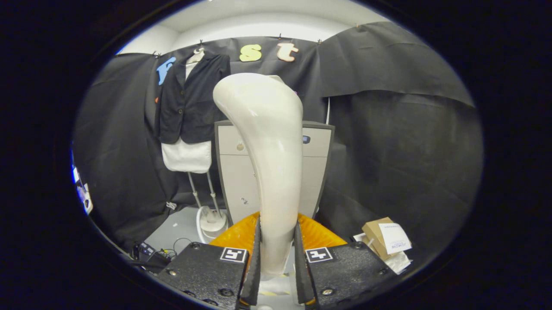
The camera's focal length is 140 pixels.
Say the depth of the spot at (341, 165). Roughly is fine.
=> 40in or so.
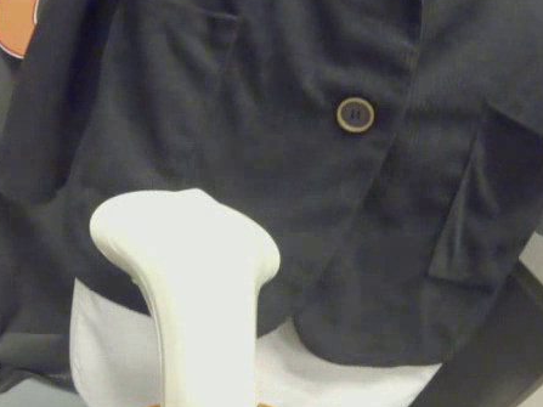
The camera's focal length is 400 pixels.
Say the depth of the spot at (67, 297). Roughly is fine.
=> 38in or so.
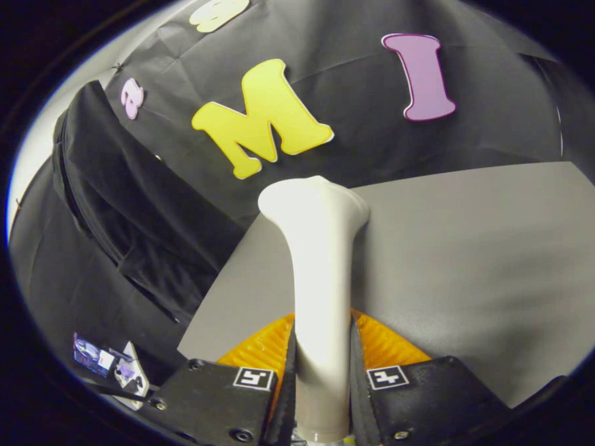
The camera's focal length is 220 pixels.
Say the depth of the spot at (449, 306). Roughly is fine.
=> 5in or so.
